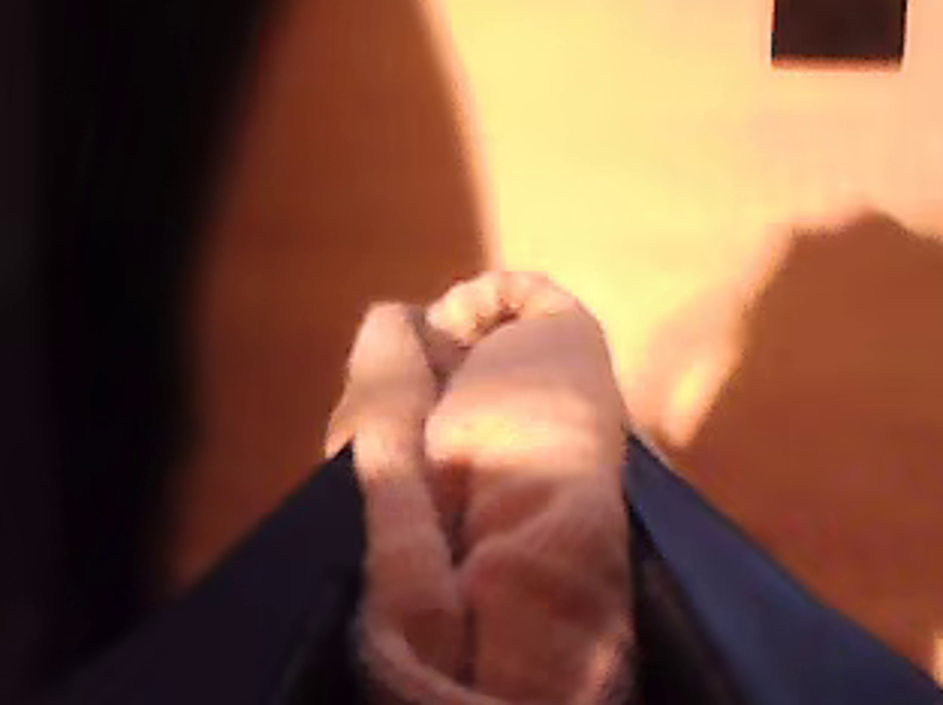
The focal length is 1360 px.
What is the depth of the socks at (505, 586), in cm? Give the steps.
True size ≈ 2.0 cm
Edges: (362, 592), (630, 581)
Size in pixels = √((630 - 362)² + (592 - 581)²) = 268 px
Distance = focal length × true size / size in pixels = 1360 × 2.0 / 268 = 10.1 cm
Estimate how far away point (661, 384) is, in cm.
28.6
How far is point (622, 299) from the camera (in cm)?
29.2
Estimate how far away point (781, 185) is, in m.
0.29
